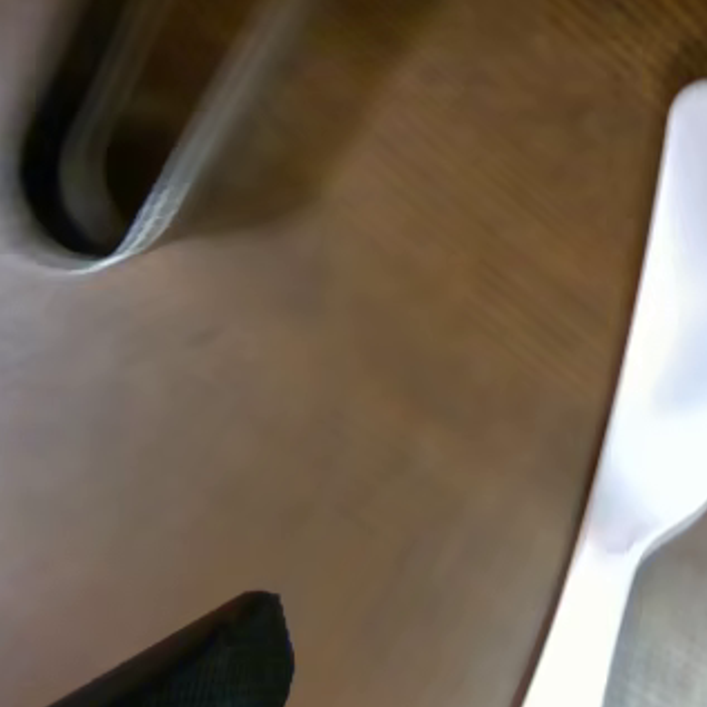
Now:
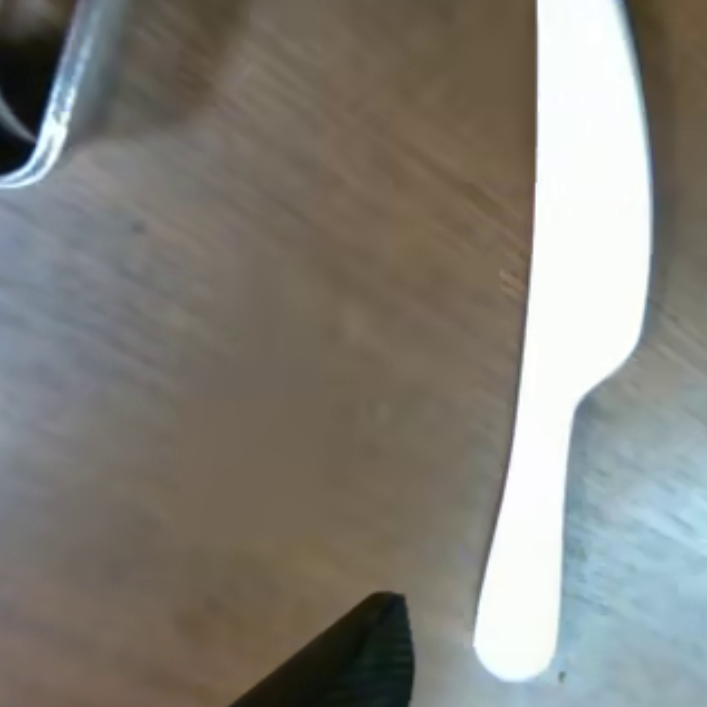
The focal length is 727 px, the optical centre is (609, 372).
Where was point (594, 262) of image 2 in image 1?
[703, 382]
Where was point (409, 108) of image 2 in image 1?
[522, 213]
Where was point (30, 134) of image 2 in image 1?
[118, 232]
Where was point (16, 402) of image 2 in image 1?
[15, 539]
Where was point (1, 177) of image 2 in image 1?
[73, 270]
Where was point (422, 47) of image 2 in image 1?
[544, 152]
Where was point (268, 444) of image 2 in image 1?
[304, 596]
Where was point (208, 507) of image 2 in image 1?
hidden
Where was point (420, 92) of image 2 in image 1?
[536, 197]
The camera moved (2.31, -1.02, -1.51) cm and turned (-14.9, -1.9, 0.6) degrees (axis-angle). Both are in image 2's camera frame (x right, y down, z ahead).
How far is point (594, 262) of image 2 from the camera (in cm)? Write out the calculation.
Match in image 1: (703, 382)
Lens distortion: small
Without the rotation = (703, 382) rotated by (14.9, 1.9, -0.6) degrees = (730, 188)
Disparity in x = 730 - 594 = 136 px
Pixels from centre = 730 - 609 = 121 px
Depth = (focal length · move right - pixels from centre · move ahead) / disparity = (727 · 2.31 - 121 · (-1.51)) / 136 = (1679.37 - (-182.71)) / 136 = 1862.08 / 136 = 13.7 cm
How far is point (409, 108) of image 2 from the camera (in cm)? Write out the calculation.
Match in image 1: (522, 213)
Lens distortion: small
Without the rotation = (522, 213) rotated by (14.9, 1.9, -0.6) degrees = (536, 0)
Disparity in x = 536 - 409 = 127 px
Pixels from centre = 536 - 609 = -73 px
Depth = (focal length · move right - pixels from centre · move ahead) / disparity = (727 · 2.31 - (-73) · (-1.51)) / 127 = (1679.37 - 110.23) / 127 = 1569.14 / 127 = 12.4 cm
